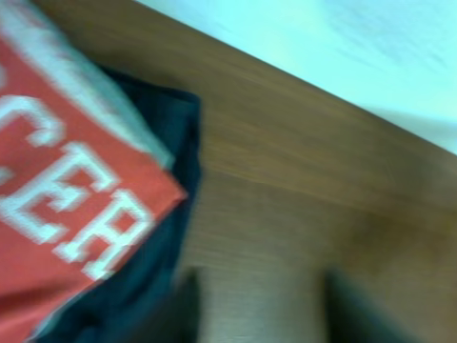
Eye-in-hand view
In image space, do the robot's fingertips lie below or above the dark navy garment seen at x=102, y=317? above
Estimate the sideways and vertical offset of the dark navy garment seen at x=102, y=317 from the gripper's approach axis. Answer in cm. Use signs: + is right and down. -13.0, 14.2
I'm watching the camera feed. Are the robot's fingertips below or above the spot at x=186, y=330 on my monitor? above
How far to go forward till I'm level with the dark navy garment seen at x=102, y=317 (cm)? 9.9
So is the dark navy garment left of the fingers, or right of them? left
